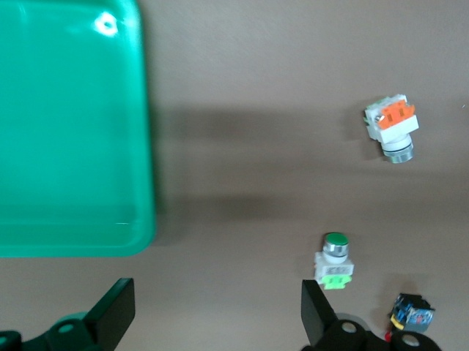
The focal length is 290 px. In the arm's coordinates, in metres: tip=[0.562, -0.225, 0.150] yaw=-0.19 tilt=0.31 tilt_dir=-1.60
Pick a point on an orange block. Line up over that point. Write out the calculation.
Orange block: at (399, 111)
Going straight down, the gripper lands at: (219, 182)
Offset right in the picture ≈ 0.173 m
Offset up in the picture ≈ 0.074 m
Picture right, in the arm's axes = (cos(yaw), sin(yaw)) = (cos(-0.19), sin(-0.19)) = (0.982, -0.189)
Picture up, in the arm's axes = (-sin(yaw), cos(yaw)) = (0.189, 0.982)
Move = offset right × picture right + offset up × picture up = 0.173 × (0.982, -0.189) + 0.074 × (0.189, 0.982) = (0.184, 0.040) m
New position = tip + move = (0.562, -0.225) + (0.184, 0.040) = (0.746, -0.185) m
Length of the move = √(0.184² + 0.040²) = 0.188 m
Lined up already (within 0.02 m)? 0.188 ≥ 0.02, so no
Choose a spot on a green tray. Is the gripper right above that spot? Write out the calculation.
Green tray: at (77, 183)
Going straight down, the gripper lands at: (219, 182)
Offset right in the picture ≈ -0.150 m
Offset up in the picture ≈ 0.006 m
Picture right, in the arm's axes = (cos(yaw), sin(yaw)) = (cos(-0.19), sin(-0.19)) = (0.982, -0.189)
Picture up, in the arm's axes = (-sin(yaw), cos(yaw)) = (0.189, 0.982)
Move = offset right × picture right + offset up × picture up = -0.150 × (0.982, -0.189) + 0.006 × (0.189, 0.982) = (-0.146, 0.034) m
New position = tip + move = (0.562, -0.225) + (-0.146, 0.034) = (0.416, -0.191) m
Length of the move = √((-0.146)² + 0.034²) = 0.150 m
Lined up (within 0.02 m)? 0.150 ≥ 0.02, so no
